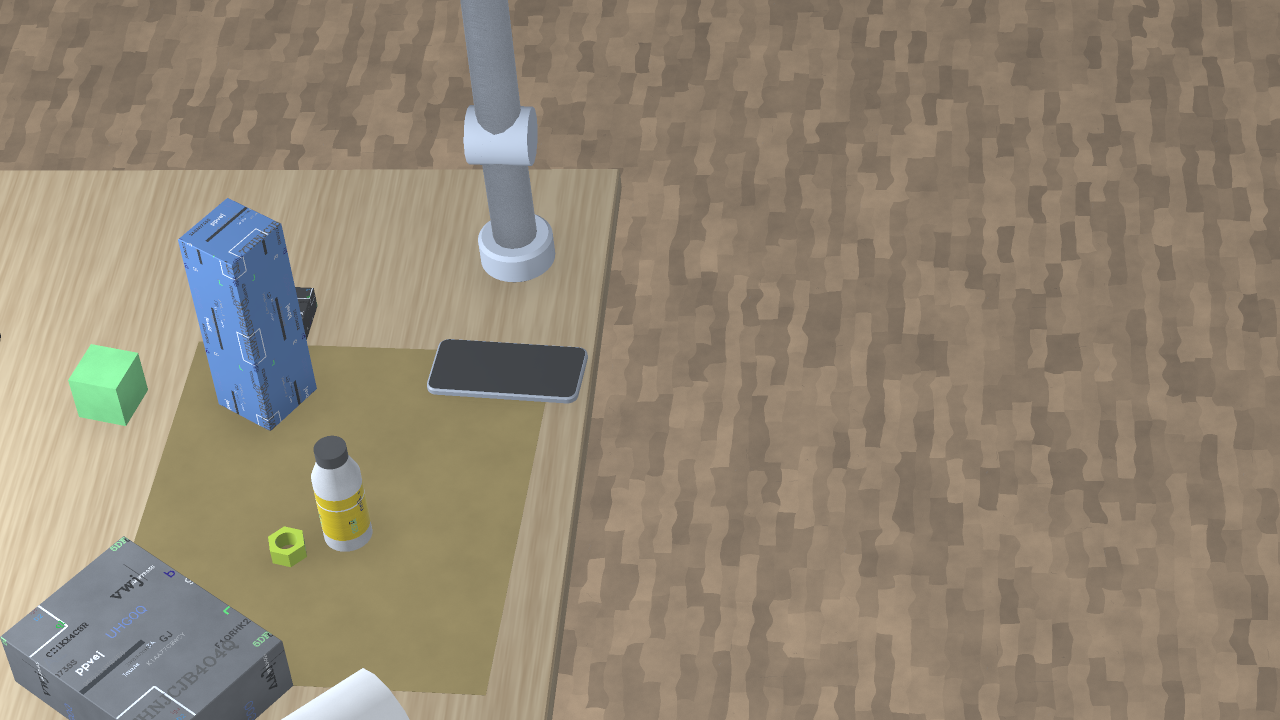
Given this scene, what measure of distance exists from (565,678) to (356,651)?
1.052 m

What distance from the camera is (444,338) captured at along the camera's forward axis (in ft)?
9.767

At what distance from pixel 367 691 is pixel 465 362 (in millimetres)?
724

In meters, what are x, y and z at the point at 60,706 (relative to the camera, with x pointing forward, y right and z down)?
(2.659, -0.513, 0.307)

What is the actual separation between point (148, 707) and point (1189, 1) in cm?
250.6

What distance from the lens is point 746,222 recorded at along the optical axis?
14.108 feet

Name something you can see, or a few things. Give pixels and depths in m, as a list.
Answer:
- phone [507, 371]: 2.925 m
- box [248, 313]: 2.798 m

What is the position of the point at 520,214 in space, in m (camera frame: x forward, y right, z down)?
(2.982, -0.119, -0.145)

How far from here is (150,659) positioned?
8.613 ft

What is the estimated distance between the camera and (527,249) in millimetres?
3009

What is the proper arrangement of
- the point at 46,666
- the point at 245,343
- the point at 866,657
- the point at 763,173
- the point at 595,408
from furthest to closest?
the point at 763,173
the point at 595,408
the point at 866,657
the point at 245,343
the point at 46,666

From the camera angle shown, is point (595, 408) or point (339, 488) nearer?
point (339, 488)

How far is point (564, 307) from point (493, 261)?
8.7cm

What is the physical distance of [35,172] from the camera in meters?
3.207

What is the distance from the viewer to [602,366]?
411.4 cm

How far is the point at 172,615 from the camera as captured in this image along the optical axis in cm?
266.0

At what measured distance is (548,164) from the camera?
4.423 meters

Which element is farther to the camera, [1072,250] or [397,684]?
[1072,250]
